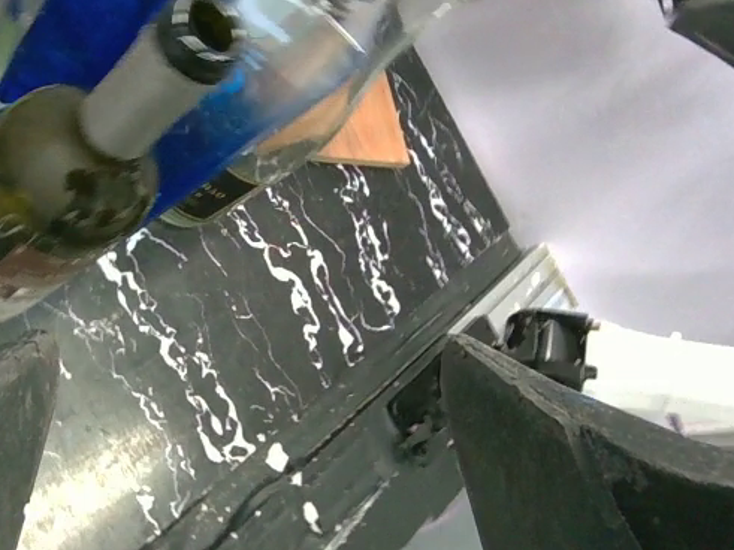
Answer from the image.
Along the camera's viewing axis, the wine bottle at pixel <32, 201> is 23.7 cm out.
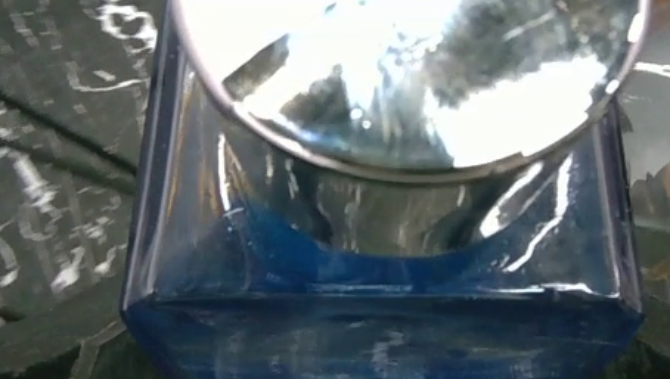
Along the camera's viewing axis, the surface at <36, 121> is 37.5 cm out.
